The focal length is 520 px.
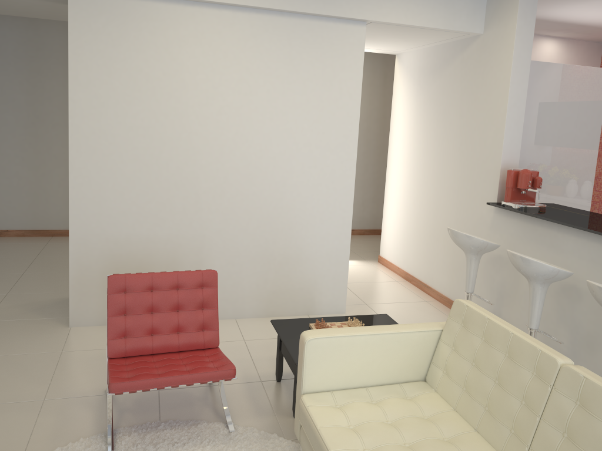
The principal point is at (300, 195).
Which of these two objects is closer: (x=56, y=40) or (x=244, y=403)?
(x=244, y=403)

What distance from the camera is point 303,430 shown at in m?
2.64

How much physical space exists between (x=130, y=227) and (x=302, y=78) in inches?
77.7

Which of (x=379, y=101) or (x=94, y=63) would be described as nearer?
(x=94, y=63)

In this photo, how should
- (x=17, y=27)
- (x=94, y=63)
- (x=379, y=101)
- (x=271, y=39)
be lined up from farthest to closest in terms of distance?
(x=379, y=101), (x=17, y=27), (x=271, y=39), (x=94, y=63)

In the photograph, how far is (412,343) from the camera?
284 centimetres

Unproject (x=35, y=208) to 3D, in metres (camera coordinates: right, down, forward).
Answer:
(-3.75, 0.20, 7.35)

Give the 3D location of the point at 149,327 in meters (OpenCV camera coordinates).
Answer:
(-0.95, 0.84, 3.28)

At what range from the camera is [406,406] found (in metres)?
2.62

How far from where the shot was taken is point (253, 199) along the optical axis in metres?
4.67

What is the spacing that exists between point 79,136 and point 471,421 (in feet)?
11.4

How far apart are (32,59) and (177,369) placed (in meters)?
5.77

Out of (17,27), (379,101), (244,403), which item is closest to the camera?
(244,403)

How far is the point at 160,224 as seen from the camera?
448 cm

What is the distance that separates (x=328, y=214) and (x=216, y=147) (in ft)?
3.98

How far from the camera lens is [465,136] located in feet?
17.1

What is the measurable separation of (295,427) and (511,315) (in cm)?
254

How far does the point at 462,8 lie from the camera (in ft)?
15.9

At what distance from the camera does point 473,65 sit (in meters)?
5.10

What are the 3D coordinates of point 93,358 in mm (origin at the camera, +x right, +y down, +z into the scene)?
(-1545, 1218, 3869)

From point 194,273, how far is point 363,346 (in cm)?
126

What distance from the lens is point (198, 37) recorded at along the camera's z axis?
4331 millimetres

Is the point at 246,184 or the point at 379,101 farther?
the point at 379,101
